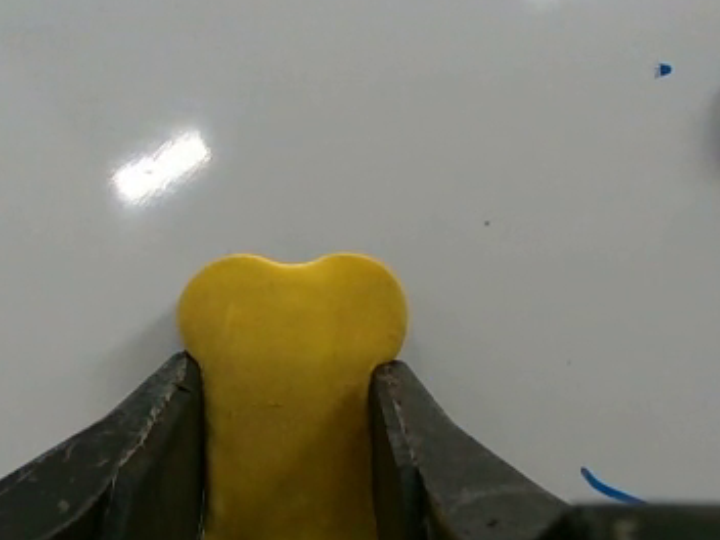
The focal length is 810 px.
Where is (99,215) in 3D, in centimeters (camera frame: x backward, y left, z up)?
(-15.6, 5.2, 1.1)

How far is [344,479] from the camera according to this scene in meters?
0.137

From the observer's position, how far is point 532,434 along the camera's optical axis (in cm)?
16.4

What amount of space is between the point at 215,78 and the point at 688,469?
12.6 cm

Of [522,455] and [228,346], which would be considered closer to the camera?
[228,346]

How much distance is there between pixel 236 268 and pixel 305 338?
1.7 centimetres

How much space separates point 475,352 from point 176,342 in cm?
6.0

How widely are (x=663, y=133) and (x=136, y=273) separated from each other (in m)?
0.112

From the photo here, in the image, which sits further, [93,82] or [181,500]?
[93,82]

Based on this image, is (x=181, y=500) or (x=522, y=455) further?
(x=522, y=455)

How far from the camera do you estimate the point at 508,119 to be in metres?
0.167

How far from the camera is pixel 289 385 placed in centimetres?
13.6

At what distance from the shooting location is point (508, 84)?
0.167 metres

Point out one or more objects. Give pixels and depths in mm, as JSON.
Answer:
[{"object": "whiteboard", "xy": [356, 56], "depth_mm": 165}, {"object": "yellow eraser", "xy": [297, 324], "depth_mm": 137}]

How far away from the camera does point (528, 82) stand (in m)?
0.168

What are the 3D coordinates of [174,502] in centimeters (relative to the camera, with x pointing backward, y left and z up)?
(-11.5, 2.7, -3.4)

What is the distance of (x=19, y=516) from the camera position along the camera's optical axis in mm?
75

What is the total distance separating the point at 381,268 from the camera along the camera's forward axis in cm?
14.0
